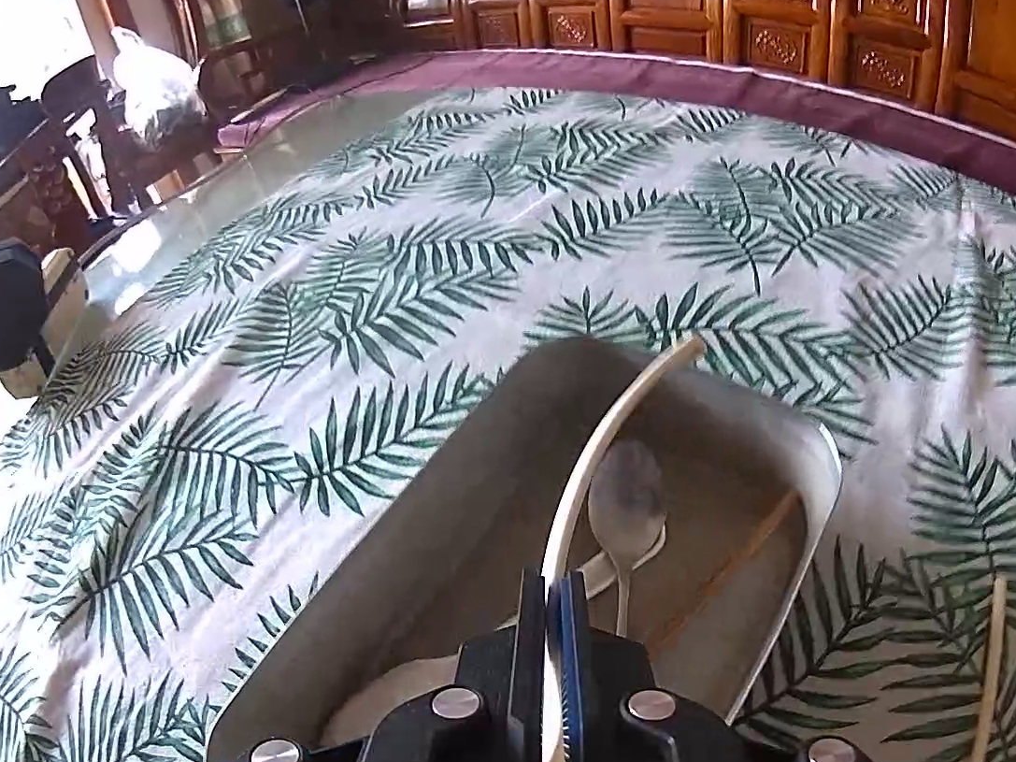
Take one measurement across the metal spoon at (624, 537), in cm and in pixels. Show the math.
True size ≈ 2.2 cm
Edge pixels: (597, 541), (659, 534)
Size in pixels = √((659 - 597)² + (541 - 534)²) = 62 px
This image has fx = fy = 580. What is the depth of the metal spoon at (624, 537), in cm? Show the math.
Depth = focal length × true size / size in pixels = 580 × 2.2 / 62 = 20.6 cm
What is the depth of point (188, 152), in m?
1.28
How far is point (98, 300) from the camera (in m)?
0.45
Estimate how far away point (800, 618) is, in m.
0.19
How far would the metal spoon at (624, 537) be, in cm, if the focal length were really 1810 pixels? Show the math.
Depth = focal length × true size / size in pixels = 1810 × 2.2 / 62 = 64.2 cm
